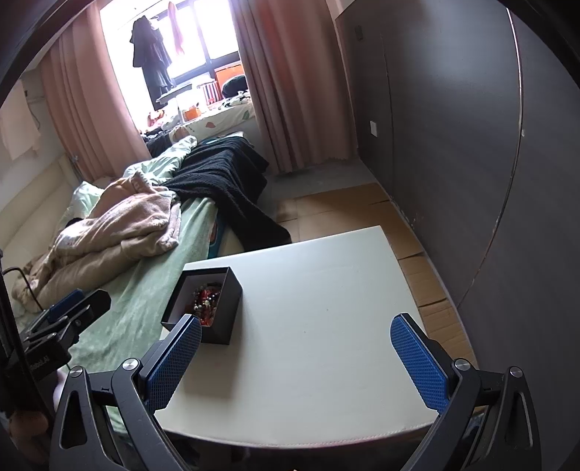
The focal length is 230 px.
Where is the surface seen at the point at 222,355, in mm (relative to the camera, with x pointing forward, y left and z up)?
(296, 102, -177)

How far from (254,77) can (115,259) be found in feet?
4.397

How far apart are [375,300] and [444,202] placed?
1.872 feet

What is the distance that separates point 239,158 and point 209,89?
1471 mm

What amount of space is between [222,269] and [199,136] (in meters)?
1.579

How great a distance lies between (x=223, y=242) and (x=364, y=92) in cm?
116.2

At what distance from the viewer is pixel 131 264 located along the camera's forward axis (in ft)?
1.725

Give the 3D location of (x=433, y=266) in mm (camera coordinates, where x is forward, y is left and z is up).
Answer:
(796, -590, -117)

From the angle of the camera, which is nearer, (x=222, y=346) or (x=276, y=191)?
(x=222, y=346)

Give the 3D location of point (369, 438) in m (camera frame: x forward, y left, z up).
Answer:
(0.162, -0.087, -0.220)

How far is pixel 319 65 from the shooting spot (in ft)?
3.874

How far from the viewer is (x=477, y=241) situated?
488mm

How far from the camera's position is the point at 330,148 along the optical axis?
1603 millimetres

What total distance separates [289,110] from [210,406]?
160.0 centimetres

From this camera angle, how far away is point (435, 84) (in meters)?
0.481

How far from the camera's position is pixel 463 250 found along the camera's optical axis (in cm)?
57.3

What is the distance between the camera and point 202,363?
11.40 inches

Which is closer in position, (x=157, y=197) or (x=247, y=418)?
(x=247, y=418)

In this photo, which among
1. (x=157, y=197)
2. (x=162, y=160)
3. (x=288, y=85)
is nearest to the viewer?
(x=157, y=197)

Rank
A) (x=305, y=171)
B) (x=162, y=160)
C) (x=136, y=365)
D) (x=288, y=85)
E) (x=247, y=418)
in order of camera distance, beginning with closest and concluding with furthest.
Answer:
(x=136, y=365) → (x=247, y=418) → (x=162, y=160) → (x=288, y=85) → (x=305, y=171)

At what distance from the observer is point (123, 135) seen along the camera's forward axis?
1.373m

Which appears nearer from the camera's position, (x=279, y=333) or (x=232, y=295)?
(x=279, y=333)

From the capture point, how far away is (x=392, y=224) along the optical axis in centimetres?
104.9
